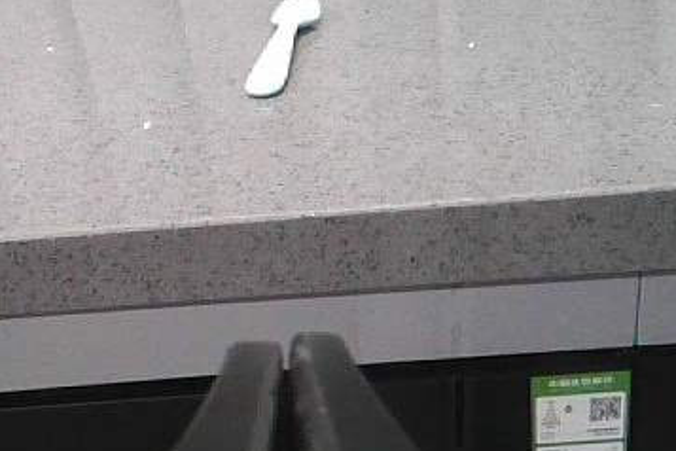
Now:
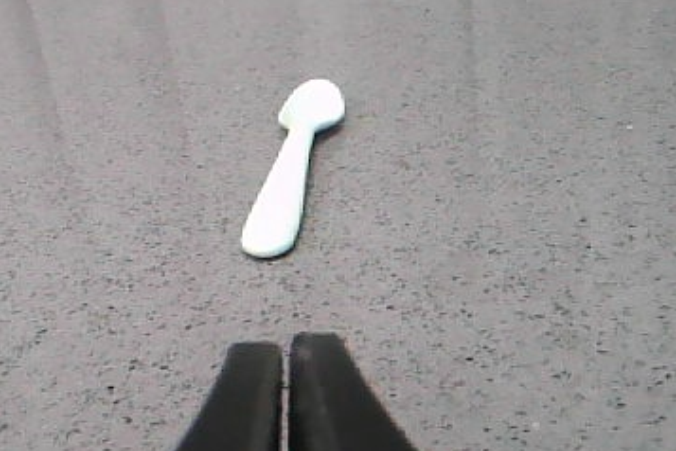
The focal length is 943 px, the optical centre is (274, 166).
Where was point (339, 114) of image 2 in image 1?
[318, 16]
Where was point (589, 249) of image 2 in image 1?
[485, 82]
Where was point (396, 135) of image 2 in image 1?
[359, 30]
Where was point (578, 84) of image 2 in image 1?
out of view
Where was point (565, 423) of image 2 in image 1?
[450, 160]
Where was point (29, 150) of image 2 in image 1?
[82, 48]
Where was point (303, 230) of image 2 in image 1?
[289, 81]
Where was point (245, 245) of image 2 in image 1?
[247, 88]
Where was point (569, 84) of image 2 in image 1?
out of view
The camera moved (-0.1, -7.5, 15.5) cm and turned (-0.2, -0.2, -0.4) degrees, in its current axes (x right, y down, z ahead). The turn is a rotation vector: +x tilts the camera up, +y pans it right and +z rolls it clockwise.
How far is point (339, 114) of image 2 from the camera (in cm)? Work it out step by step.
Match in image 1: (318, 16)
Lens distortion: small
Corrected for the turn = (318, 16) rotated by (0.2, 0.2, 0.4) degrees = (322, 13)
Shift in y = 13 - 114 = -101 px
Pixels from centre = 13 - 166 = -153 px
Depth = (focal length * move down - pixels from centre * move ahead) / shift = (943 * (-7.5) - (-153) * 15.5) / (-101) = (-7072.5 - (-2371.5)) / (-101) = -4701 / (-101) = 46.5 cm
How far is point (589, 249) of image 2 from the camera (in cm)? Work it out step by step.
Match in image 1: (485, 82)
Lens distortion: small
Corrected for the turn = (485, 82) rotated by (0.2, 0.2, 0.4) degrees = (489, 80)
Shift in y = 80 - 249 = -169 px
Pixels from centre = 80 - 166 = -86 px
Depth = (focal length * move down - pixels from centre * move ahead) / shift = (943 * (-7.5) - (-86) * 15.5) / (-169) = (-7072.5 - (-1333)) / (-169) = -5739.5 / (-169) = 34.0 cm
